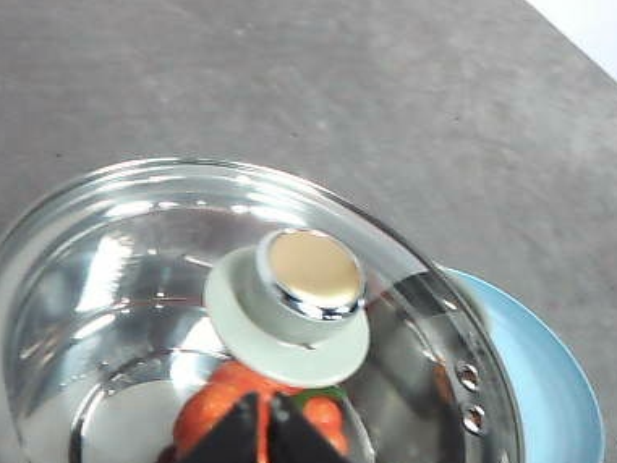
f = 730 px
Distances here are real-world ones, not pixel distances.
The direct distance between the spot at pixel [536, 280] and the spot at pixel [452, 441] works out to 366 millimetres.
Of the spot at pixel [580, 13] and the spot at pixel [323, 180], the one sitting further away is the spot at pixel [580, 13].
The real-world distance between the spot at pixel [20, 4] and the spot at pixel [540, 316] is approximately 544 millimetres.
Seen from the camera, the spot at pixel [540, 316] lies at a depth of 644 millimetres.
